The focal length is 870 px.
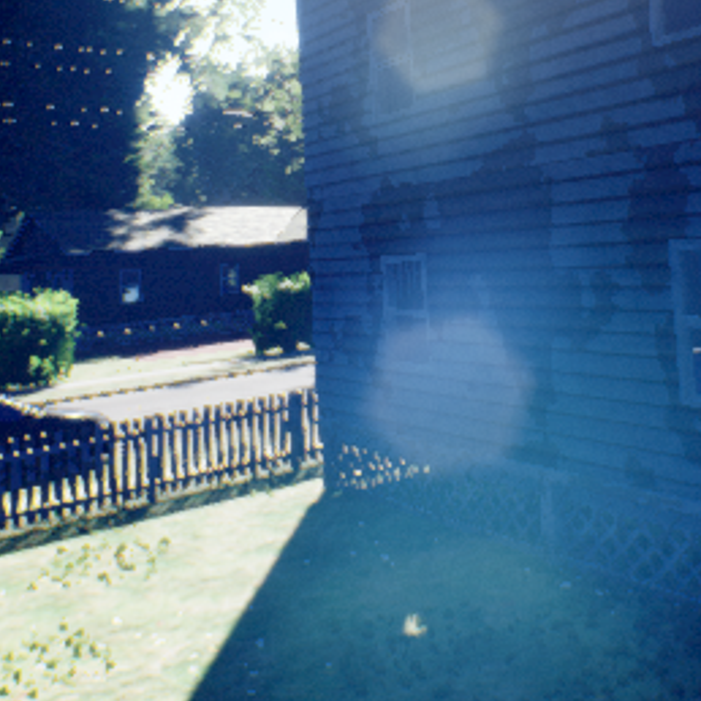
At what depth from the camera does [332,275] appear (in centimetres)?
1361

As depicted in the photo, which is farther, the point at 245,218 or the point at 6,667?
the point at 245,218

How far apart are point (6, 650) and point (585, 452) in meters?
6.09

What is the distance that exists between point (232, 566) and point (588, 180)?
624 centimetres

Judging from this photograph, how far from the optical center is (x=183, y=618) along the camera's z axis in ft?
32.5

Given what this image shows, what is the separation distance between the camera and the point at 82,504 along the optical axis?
14428 millimetres

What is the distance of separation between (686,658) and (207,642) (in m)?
4.45

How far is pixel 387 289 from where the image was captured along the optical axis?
40.6 feet

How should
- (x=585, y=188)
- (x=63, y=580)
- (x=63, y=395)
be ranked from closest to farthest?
1. (x=585, y=188)
2. (x=63, y=580)
3. (x=63, y=395)

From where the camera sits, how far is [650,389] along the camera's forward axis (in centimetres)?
865

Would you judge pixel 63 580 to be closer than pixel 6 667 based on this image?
No

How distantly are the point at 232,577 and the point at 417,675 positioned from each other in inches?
136

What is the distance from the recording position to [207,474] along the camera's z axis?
1506 cm

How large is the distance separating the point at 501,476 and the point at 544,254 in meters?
2.89

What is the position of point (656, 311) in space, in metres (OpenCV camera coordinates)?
(3.05, -0.41, 8.44)

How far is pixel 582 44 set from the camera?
8.70 metres

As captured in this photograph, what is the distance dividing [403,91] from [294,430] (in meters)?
6.46

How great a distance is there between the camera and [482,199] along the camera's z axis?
34.2ft

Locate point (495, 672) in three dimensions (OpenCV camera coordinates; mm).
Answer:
(1291, 2662, 7980)

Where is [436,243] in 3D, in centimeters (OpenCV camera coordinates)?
(115, -145, 1130)

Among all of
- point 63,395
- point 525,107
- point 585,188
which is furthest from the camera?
point 63,395

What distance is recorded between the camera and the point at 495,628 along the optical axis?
880 centimetres

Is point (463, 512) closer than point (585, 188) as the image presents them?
No
